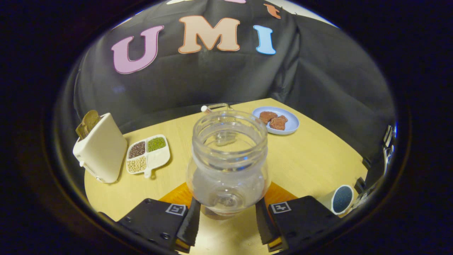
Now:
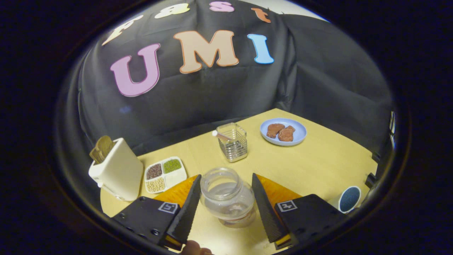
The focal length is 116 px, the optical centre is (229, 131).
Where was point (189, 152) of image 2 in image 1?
[176, 131]
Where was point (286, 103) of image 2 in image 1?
[281, 94]
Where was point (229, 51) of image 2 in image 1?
[232, 37]
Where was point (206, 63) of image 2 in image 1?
[206, 46]
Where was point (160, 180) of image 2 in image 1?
[142, 159]
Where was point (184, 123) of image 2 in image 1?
[175, 103]
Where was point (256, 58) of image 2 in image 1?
[258, 48]
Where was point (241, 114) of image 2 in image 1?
[233, 99]
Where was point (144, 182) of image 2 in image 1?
[126, 161]
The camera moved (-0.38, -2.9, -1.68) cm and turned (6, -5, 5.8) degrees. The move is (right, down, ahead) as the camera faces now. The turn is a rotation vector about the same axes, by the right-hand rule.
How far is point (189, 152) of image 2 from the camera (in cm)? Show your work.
Same point in image 1: (176, 131)
Lens distortion: too large to triangulate
Depth ≈ 42.1 cm
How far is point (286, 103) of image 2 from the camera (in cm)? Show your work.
Same point in image 1: (281, 94)
Lens distortion: too large to triangulate
Depth ≈ 91.5 cm
